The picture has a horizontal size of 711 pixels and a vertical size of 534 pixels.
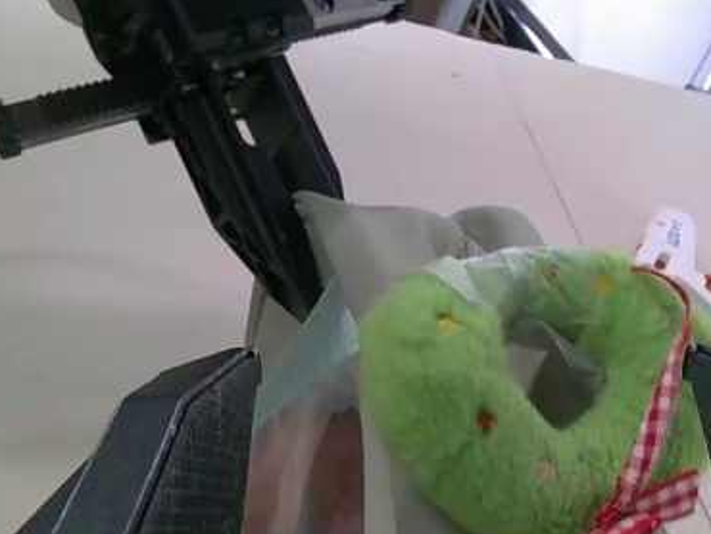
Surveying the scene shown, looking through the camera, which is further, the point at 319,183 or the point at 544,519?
the point at 319,183

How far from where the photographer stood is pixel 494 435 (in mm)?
118

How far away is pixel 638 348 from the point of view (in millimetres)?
128

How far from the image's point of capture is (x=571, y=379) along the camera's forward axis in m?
0.138

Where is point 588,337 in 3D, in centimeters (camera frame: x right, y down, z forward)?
(4.3, 1.3, 13.7)

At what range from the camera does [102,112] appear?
0.201 m

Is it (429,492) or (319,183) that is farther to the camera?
(319,183)

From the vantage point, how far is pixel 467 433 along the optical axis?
4.64 inches

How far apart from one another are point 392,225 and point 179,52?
71 mm

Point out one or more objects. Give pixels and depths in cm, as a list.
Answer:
- red-white checked ribbon [635, 502]: 11.5 cm

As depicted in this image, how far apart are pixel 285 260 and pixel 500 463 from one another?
0.105 metres

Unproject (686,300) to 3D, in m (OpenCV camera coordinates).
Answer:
(0.057, 0.006, 0.127)

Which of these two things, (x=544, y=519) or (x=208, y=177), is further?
(x=208, y=177)

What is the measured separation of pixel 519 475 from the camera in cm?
11.6

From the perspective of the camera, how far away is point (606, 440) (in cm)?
12.1

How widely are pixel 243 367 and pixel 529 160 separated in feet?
1.639

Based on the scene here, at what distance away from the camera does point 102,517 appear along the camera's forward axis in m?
0.063

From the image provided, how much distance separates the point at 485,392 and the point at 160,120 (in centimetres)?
13.3
